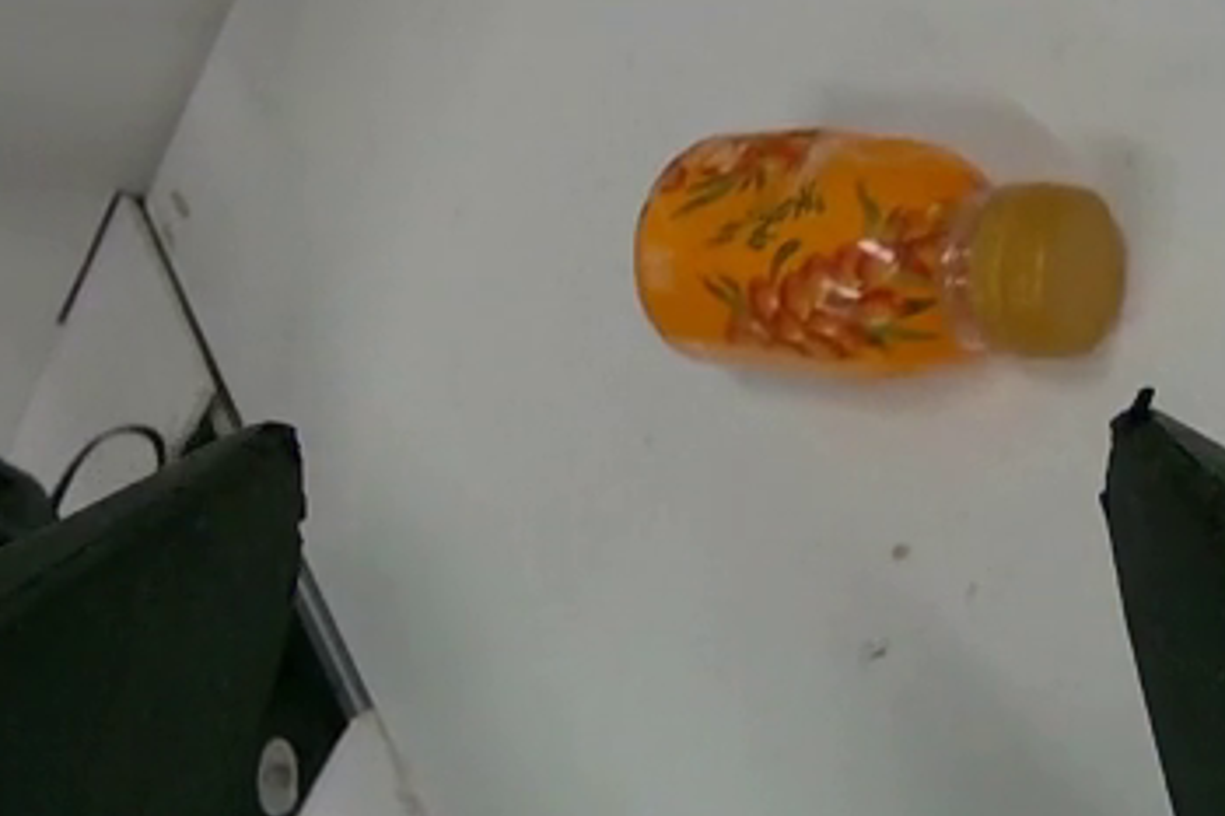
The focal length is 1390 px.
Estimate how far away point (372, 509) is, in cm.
54.5
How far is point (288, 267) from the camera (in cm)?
63.6
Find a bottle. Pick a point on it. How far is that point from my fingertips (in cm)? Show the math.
Where the fingertips would meet: at (703, 448), depth ≈ 14.9 cm
Bottle: at (796, 250), depth ≈ 32.6 cm
Ahead = object depth - fingertip depth = 32.6 - 14.9 = 17.7 cm
Right of the fingertips ≈ 1.5 cm
Down from the fingertips ≈ -2.4 cm
Straight-line distance = √(ahead² + right² + down²) = √(17.7² + 1.5² + (-2.4)²) = 17.9 cm
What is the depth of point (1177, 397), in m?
0.313
